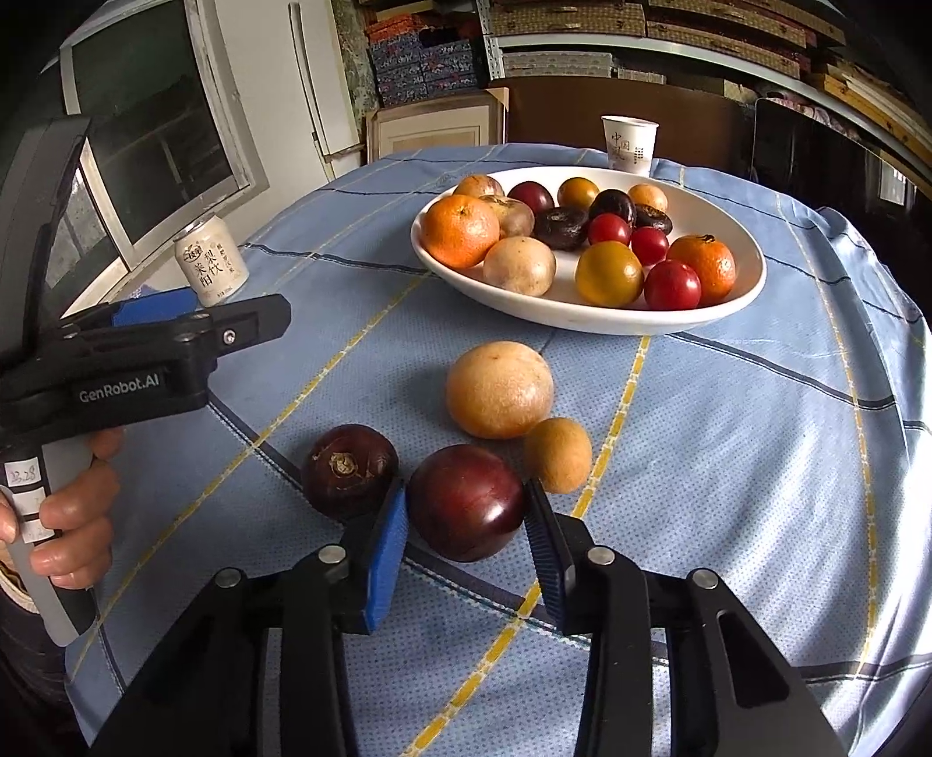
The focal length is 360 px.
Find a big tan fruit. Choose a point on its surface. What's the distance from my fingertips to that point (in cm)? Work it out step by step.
Where the fingertips would meet: pixel (471, 496), depth ~ 12.9 cm
Big tan fruit: pixel (500, 385), depth ~ 13.9 cm
Forward = object depth - fingertip depth = 13.9 - 12.9 = 1.0 cm
Right of the fingertips ~ 1.1 cm
Down from the fingertips ~ -4.1 cm
Straight-line distance = sqrt(forward**2 + right**2 + down**2) = sqrt(1.0**2 + 1.1**2 + (-4.1)**2) = 4.4 cm
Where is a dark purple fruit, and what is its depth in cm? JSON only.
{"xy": [610, 201], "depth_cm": 21.7}
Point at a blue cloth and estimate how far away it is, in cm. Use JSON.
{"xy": [765, 442], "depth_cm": 12.9}
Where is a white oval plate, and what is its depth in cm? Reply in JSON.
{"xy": [561, 308], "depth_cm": 15.1}
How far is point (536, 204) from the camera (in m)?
0.24
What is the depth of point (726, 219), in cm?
21.0
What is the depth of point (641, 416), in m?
0.15
